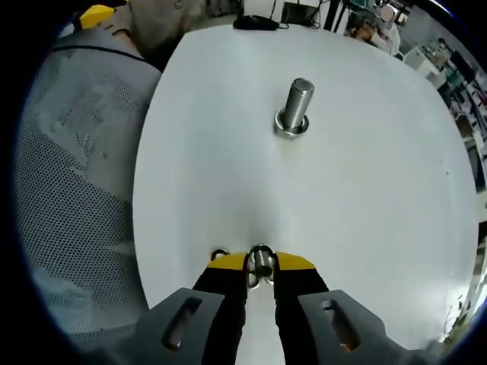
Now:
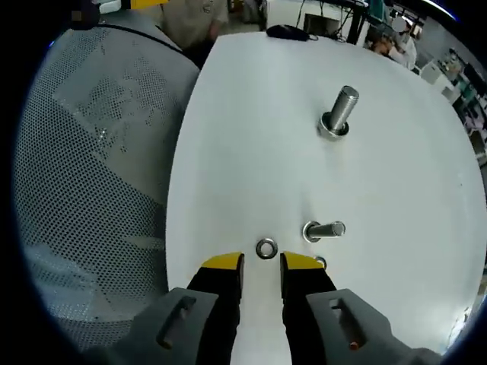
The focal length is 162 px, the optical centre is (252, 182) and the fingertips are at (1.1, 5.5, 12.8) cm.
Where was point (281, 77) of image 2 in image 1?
[241, 72]
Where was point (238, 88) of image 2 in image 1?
[196, 88]
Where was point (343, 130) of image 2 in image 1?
[303, 126]
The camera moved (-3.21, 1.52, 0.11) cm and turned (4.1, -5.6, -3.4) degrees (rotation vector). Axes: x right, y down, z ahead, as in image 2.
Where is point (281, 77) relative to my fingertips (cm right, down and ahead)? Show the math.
Same point in image 1: (241, 72)
Lens distortion: too large to triangulate
Depth ≈ 21.5 cm
Right of the camera ≈ 4.7 cm
Down from the camera ≈ -16.8 cm
From the fingertips = (right, down, depth) - fingertips = (4.7, -16.8, 21.5) - (1.1, 5.5, 12.8) = (3.6, -22.3, 8.7) cm
Is that point where the fingertips would close? no
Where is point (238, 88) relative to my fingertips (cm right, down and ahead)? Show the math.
Same point in image 1: (196, 88)
Lens distortion: too large to triangulate
Depth ≈ 20.9 cm
Right of the camera ≈ -2.0 cm
Down from the camera ≈ -13.9 cm
From the fingertips = (right, down, depth) - fingertips = (-2.0, -13.9, 20.9) - (1.1, 5.5, 12.8) = (-3.1, -19.4, 8.1) cm
Is that point where the fingertips would close? no
